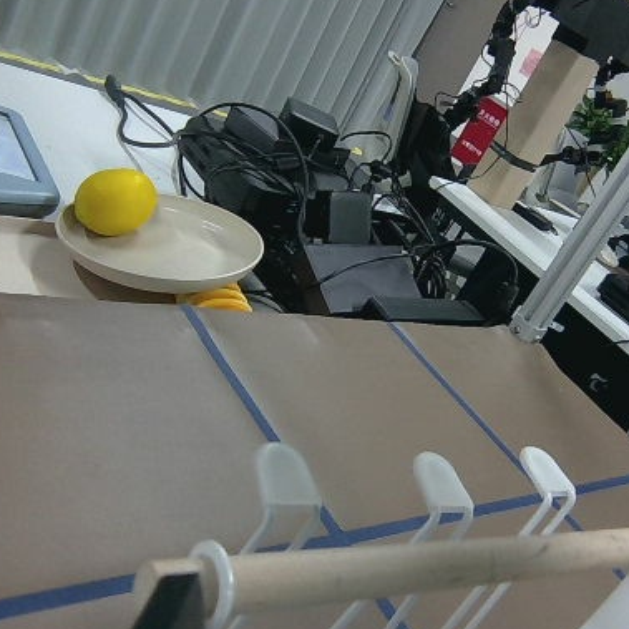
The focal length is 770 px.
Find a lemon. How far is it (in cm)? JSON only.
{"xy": [117, 199], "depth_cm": 75.0}
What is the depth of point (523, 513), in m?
0.608
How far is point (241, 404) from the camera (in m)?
0.545
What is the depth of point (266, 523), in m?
0.233
